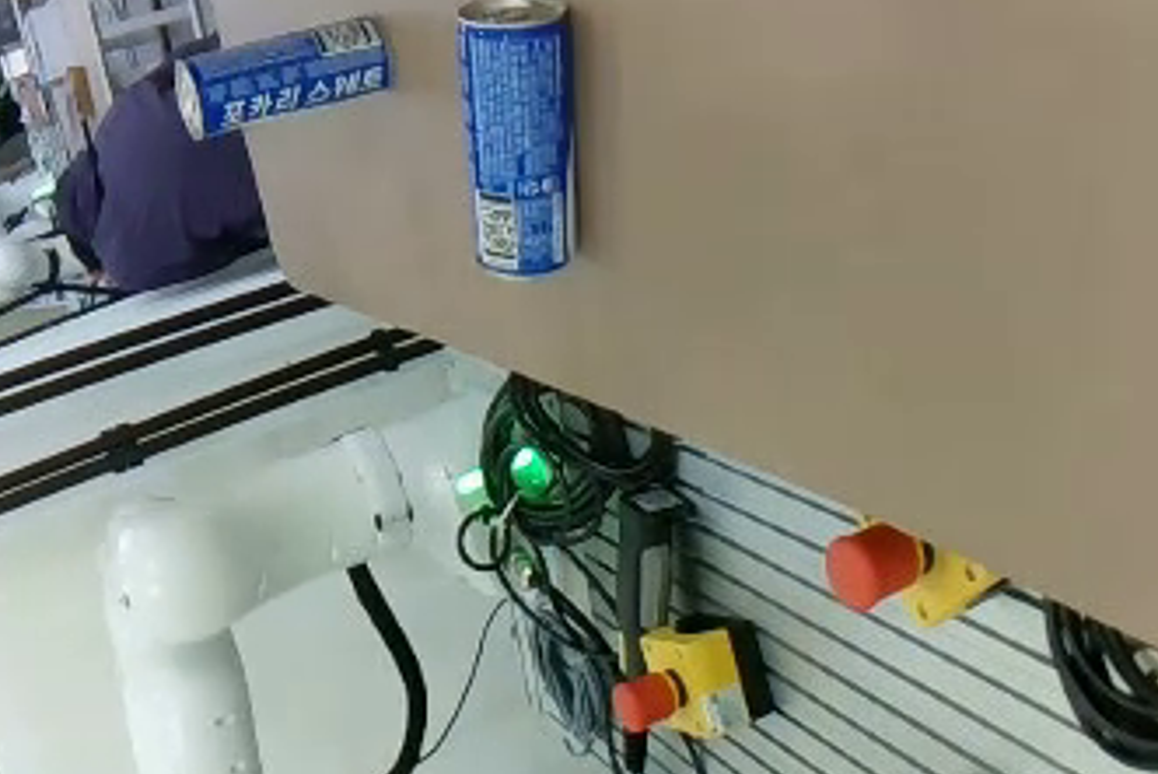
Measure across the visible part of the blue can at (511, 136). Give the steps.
Real size ≈ 4.9 cm
Endpoints: (469, 137), (570, 135)
Size in the image = √((570 − 469)² + (137 − 135)²) = 101 px
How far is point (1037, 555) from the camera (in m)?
0.408
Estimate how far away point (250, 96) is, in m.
0.766
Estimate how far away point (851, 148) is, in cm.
42.5
